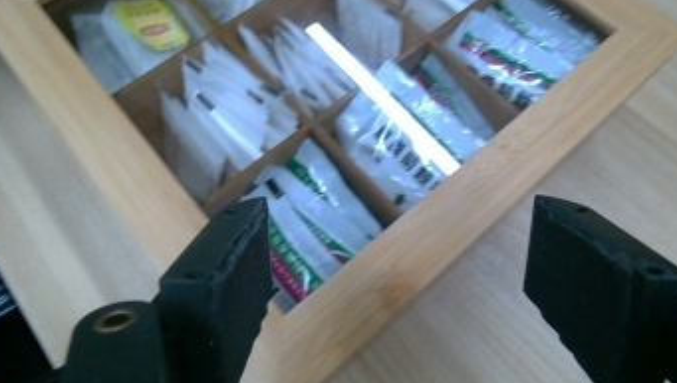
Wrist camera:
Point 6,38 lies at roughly 20.3 cm from the camera.
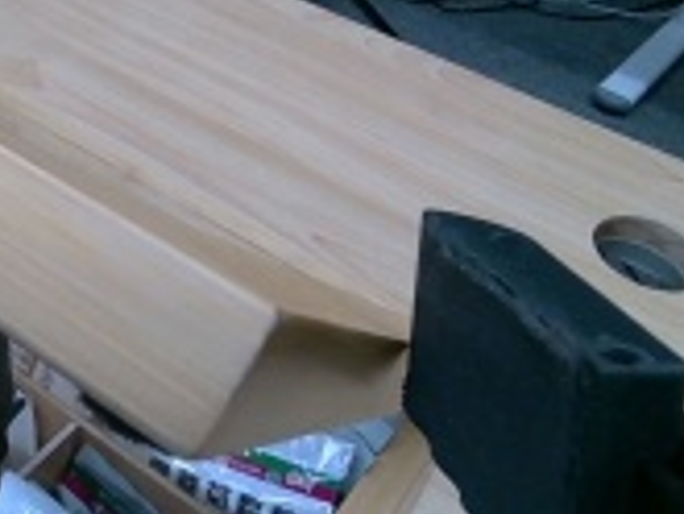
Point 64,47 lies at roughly 48.9 cm from the camera.
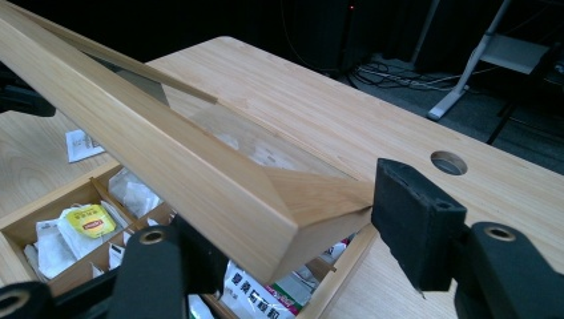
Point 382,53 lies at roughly 220.9 cm from the camera.
